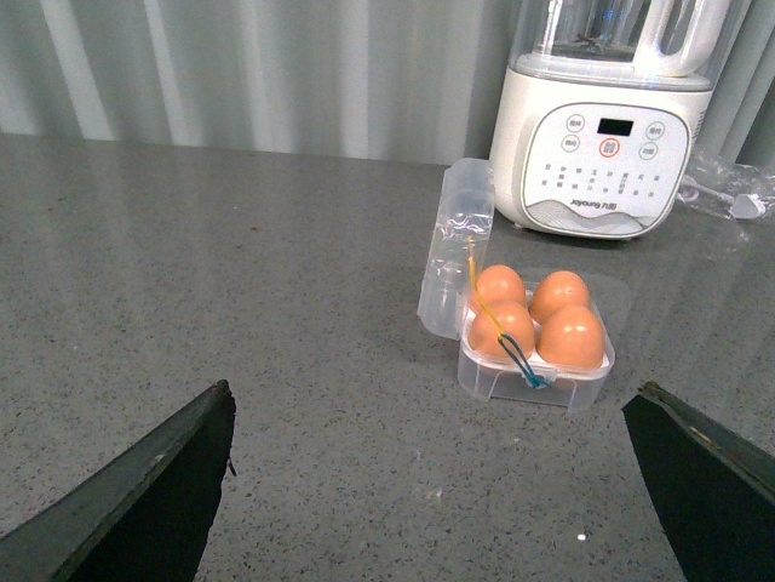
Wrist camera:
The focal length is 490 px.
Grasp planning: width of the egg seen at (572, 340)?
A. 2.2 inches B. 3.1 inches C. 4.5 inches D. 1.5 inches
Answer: D
